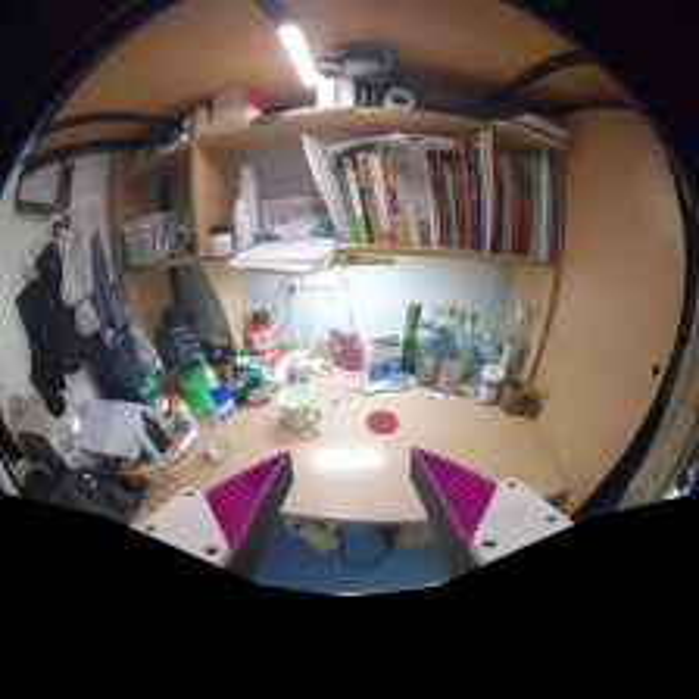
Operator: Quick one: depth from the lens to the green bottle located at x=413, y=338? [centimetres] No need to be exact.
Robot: ~90 cm
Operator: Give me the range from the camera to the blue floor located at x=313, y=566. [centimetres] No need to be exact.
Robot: ~94 cm
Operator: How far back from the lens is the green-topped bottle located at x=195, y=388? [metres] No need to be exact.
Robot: ~0.53 m
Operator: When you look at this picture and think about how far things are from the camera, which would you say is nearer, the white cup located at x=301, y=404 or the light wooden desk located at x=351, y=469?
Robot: the light wooden desk
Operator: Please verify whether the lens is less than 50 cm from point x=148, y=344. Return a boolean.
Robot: false
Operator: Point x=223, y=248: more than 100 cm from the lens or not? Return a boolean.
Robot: false
